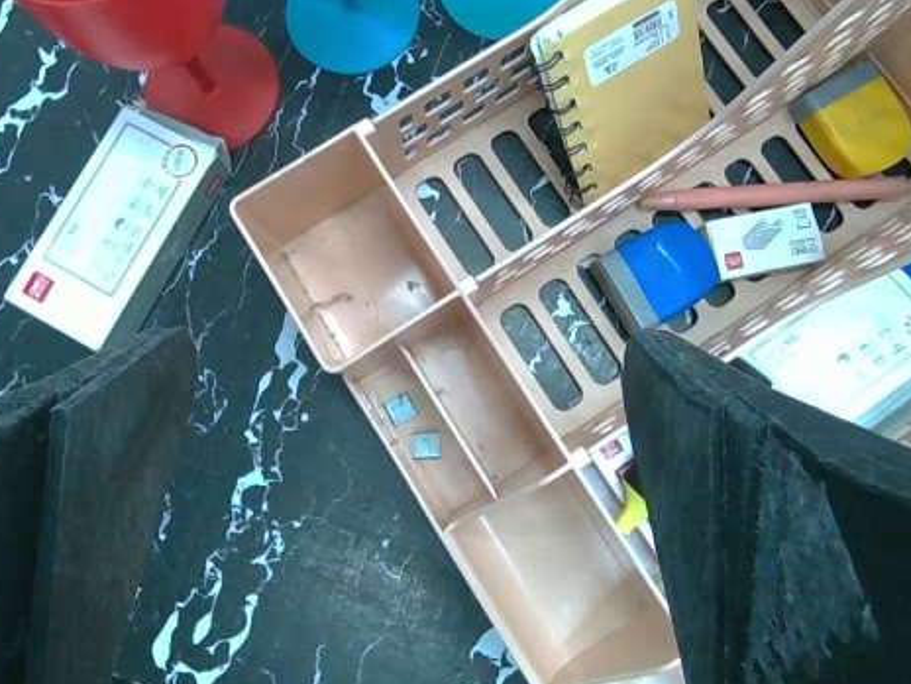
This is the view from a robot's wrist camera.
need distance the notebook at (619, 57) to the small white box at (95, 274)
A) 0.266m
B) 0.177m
A
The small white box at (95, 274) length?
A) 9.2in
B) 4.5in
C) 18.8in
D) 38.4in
B
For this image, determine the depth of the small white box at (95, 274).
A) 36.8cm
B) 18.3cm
A
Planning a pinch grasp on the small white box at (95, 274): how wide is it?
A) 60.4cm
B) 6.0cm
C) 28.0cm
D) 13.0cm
B
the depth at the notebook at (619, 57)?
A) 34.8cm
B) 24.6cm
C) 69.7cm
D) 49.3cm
A
